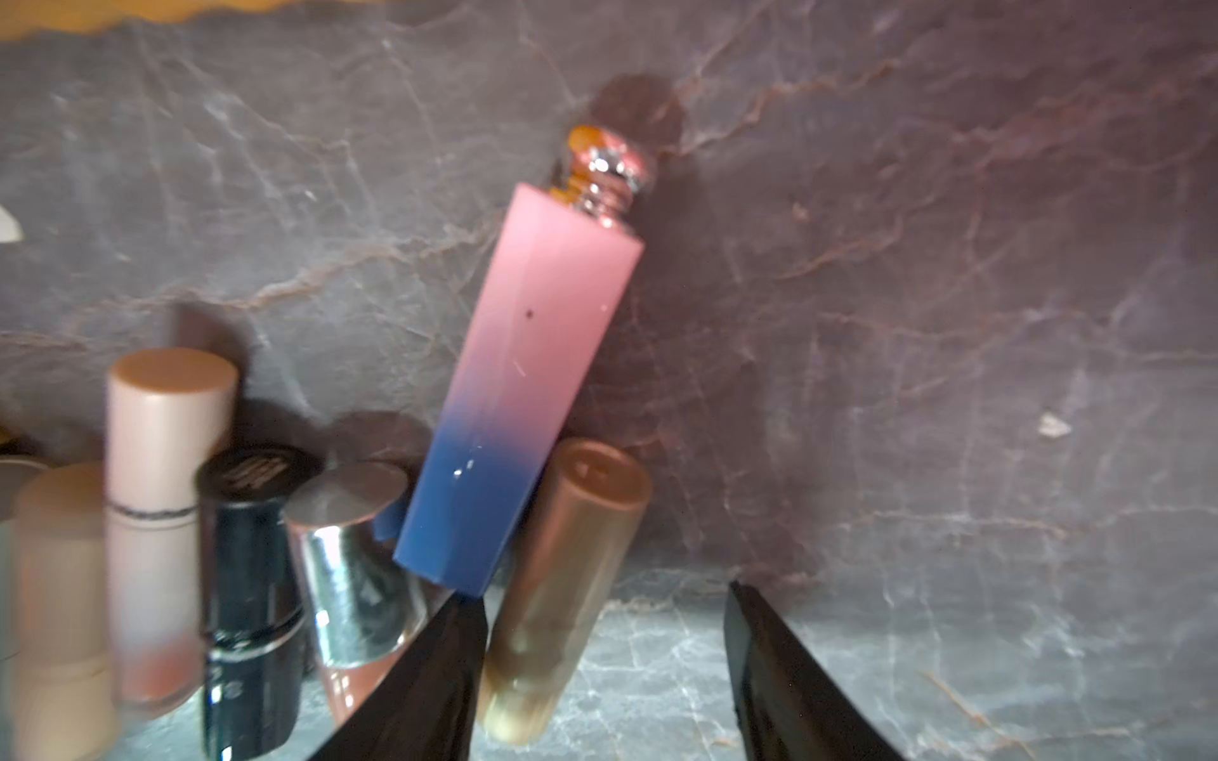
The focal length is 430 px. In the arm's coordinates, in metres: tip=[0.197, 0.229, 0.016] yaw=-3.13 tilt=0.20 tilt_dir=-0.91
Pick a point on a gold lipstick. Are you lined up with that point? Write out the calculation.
Gold lipstick: pixel (578, 527)
Where the gripper would land: (603, 615)
Error right in the picture ≈ -0.003 m
Error up in the picture ≈ 0.028 m
Picture right, in the arm's axes = (cos(yaw), sin(yaw)) = (cos(-3.13), sin(-3.13)) = (-1.000, -0.012)
Picture up, in the arm's axes = (-sin(yaw), cos(yaw)) = (0.012, -1.000)
Move = error right × picture right + error up × picture up = -0.003 × (-1.000, -0.012) + 0.028 × (0.012, -1.000) = (0.003, -0.028) m
New position = tip + move = (0.197, 0.229) + (0.003, -0.028) = (0.200, 0.201) m
Distance to move = √(0.003² + (-0.028)²) = 0.028 m
Lined up (within 0.02 m)? 0.028 ≥ 0.02, so no
